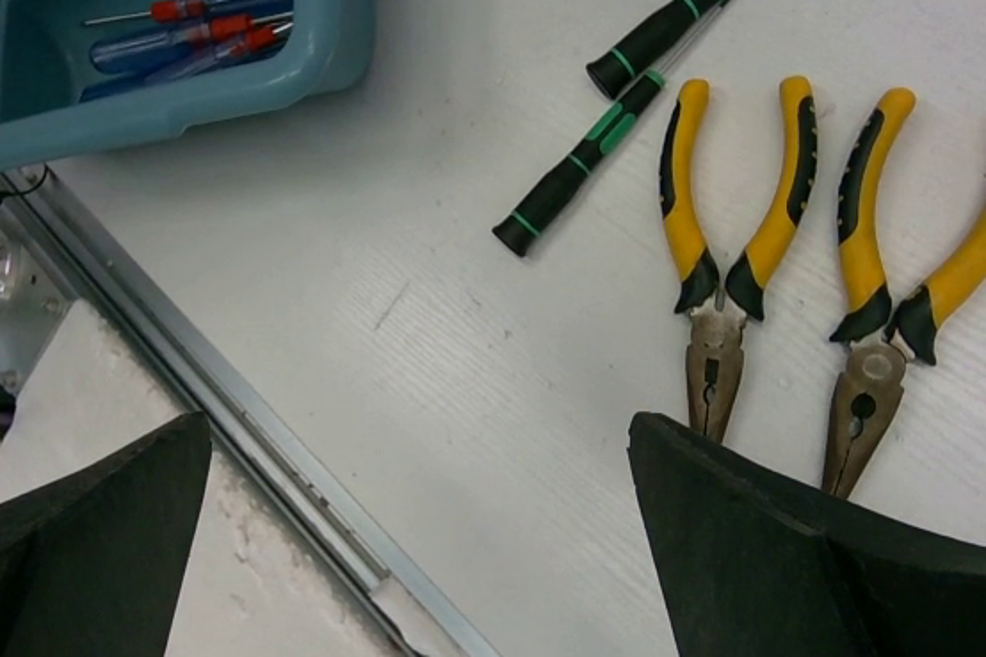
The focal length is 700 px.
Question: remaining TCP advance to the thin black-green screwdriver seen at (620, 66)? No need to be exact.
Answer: 20 centimetres.

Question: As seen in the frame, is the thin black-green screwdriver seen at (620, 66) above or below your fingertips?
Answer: Above.

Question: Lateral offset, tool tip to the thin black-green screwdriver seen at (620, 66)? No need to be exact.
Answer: 9 centimetres right.

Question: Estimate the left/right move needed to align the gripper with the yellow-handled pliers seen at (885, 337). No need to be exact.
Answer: 17 centimetres right.

